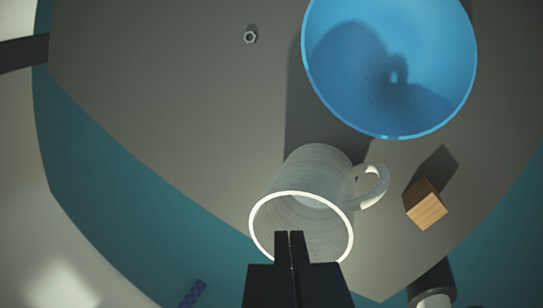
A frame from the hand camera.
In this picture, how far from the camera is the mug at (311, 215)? The camera is 10.2 inches from the mug at (311, 215).
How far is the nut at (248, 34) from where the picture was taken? Approximately 8.6 inches.
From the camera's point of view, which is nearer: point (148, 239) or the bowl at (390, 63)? Going with the bowl at (390, 63).
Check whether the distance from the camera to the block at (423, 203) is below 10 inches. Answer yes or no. Yes
